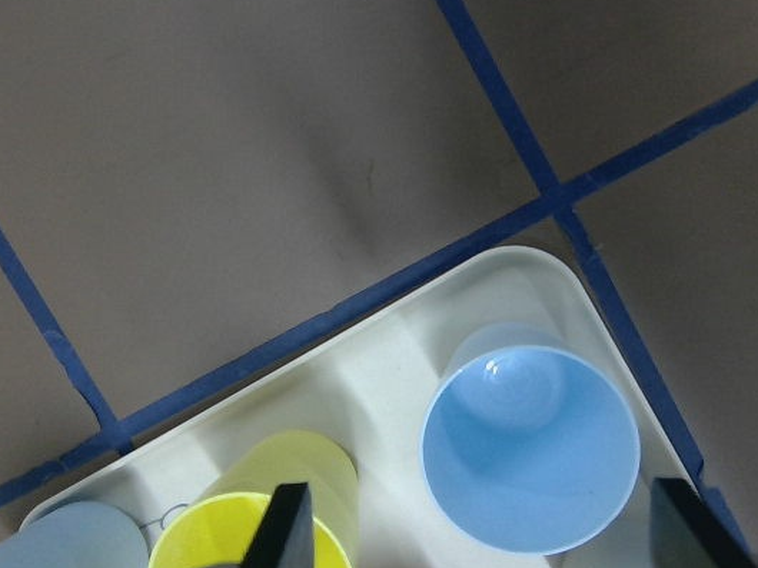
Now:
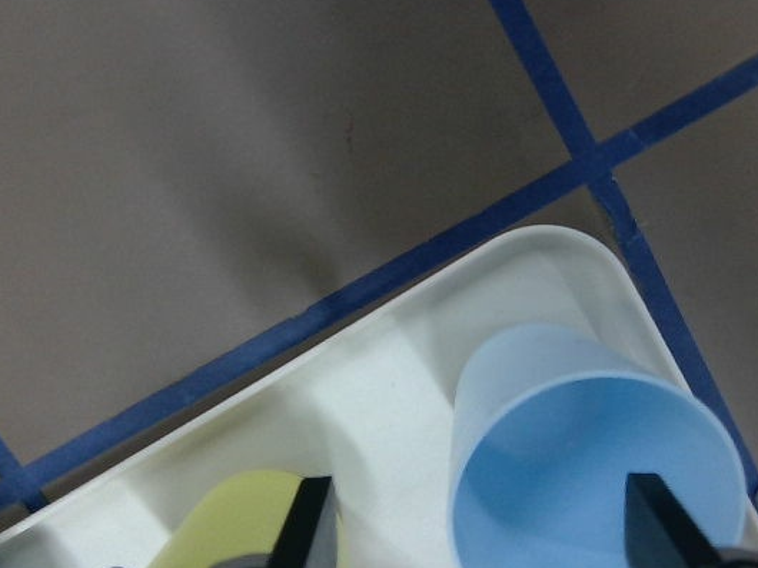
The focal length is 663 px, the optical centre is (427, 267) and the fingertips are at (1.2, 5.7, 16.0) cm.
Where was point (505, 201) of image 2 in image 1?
[487, 227]
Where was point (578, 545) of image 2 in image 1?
[535, 492]
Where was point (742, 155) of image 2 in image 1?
[678, 194]
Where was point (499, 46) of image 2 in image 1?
[484, 109]
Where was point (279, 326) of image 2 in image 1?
[314, 319]
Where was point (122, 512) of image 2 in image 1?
[189, 460]
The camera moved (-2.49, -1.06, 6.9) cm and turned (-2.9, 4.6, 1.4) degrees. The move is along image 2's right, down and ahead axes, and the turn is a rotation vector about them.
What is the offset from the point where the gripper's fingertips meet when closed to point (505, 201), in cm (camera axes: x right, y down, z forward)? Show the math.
Same point in image 1: (487, 227)
Lens distortion: small
With the camera's turn undone = (487, 227) rotated by (2.9, -4.6, -1.4) degrees = (432, 193)
Shift in x = 432 - 505 = -73 px
Pixels from centre = 432 - 427 = 5 px
Depth = (focal length × move right - pixels from centre × move ahead) / shift = (663 × (-2.49) - 5 × 6.9) / (-73) = (-1650.87 - 34.5) / (-73) = -1685.37 / (-73) = 23.1 cm
Right of the camera = (x - centre x) × depth / focal length = (505 - 427) × 23.1 / 663 = 2.7 cm
Down from the camera = (y - centre y) × depth / focal length = (201 - 267) × 23.1 / 663 = -2.3 cm
From the fingertips = (right, down, depth) - fingertips = (2.7, -2.3, 23.1) - (1.2, 5.7, 16.0) = (1.5, -8.0, 7.1) cm
Between the fingers? no
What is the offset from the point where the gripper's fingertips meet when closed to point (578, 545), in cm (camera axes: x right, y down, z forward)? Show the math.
Same point in image 1: (535, 492)
Lens distortion: small
With the camera's turn undone = (535, 492) rotated by (2.9, -4.6, -1.4) degrees = (485, 451)
Shift in y = 451 - 545 = -94 px
Pixels from centre = 451 - 267 = 184 px
Depth = (focal length × move down - pixels from centre × move ahead) / shift = (663 × (-1.06) - 184 × 6.9) / (-94) = (-702.78 - 1269.6) / (-94) = -1972.38 / (-94) = 21.0 cm
Right of the camera = (x - centre x) × depth / focal length = (578 - 427) × 21.0 / 663 = 4.8 cm
Down from the camera = (y - centre y) × depth / focal length = (545 - 267) × 21.0 / 663 = 8.8 cm
From the fingertips = (right, down, depth) - fingertips = (4.8, 8.8, 21.0) - (1.2, 5.7, 16.0) = (3.6, 3.1, 5.0) cm
Between the fingers? no
